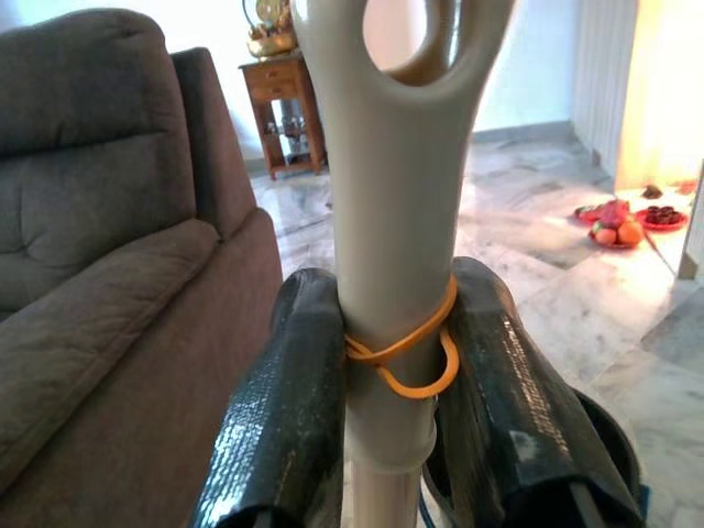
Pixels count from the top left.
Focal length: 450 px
farther of point (x=207, y=356) and point (x=663, y=334): point (x=663, y=334)
point (x=78, y=233) depth value: 863 mm
closest to lens, point (x=216, y=188) or point (x=141, y=81): point (x=141, y=81)
point (x=581, y=343) distance from viewpoint: 1194 mm
point (x=46, y=188) z distance from camera: 872 mm
d(point (x=207, y=356), point (x=663, y=334)): 1130 mm
